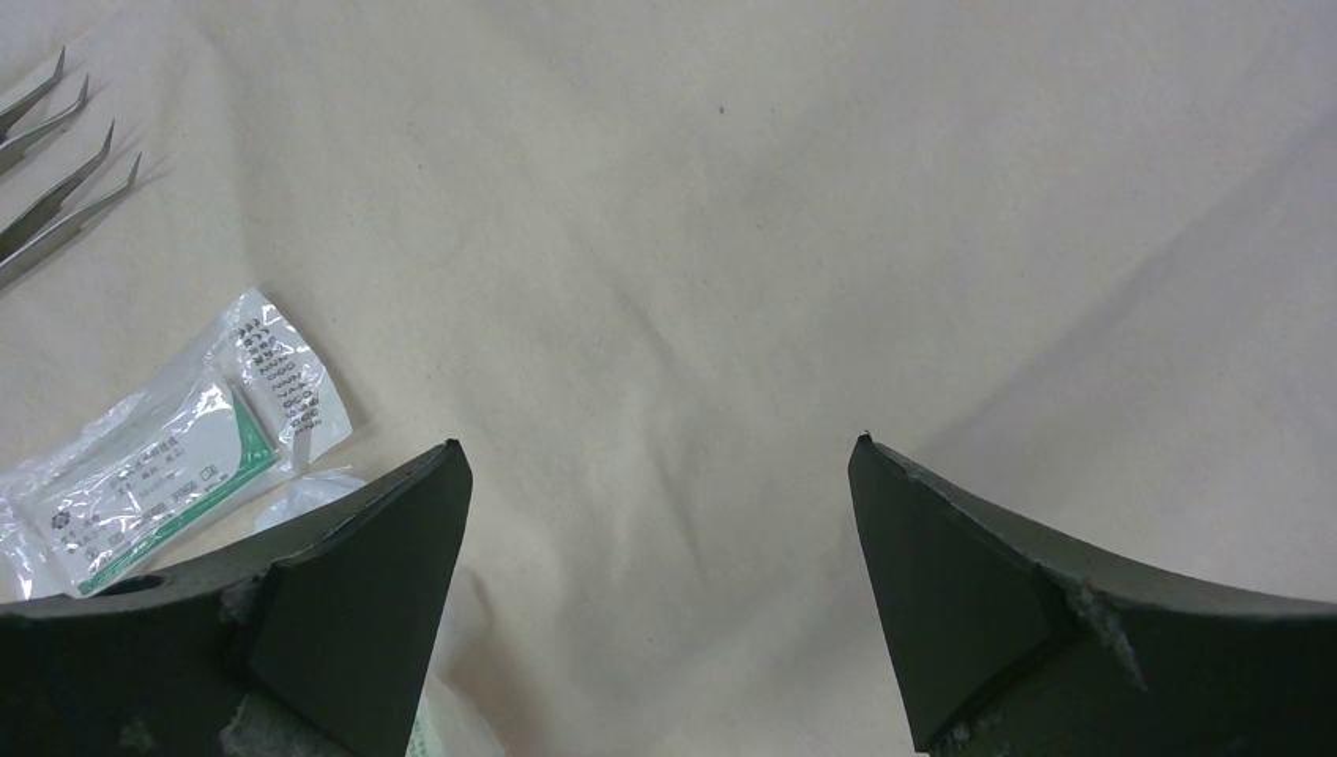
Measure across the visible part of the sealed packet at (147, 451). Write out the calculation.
Actual span ~ 5.1 cm
Endpoints: (114, 407), (204, 527)
Span in pixels = sqrt((204 - 114)**2 + (527 - 407)**2) = 150 px
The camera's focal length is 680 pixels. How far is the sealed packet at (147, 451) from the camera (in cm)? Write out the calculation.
Distance from the camera = focal length * actual span / span in pixels = 680 * 5.1 / 150 = 23.1 cm
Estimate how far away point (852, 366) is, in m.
0.238
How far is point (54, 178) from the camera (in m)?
0.229
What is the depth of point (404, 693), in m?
0.113
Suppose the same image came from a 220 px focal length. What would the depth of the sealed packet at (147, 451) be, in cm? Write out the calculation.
Distance from the camera = focal length * actual span / span in pixels = 220 * 5.1 / 150 = 7.5 cm
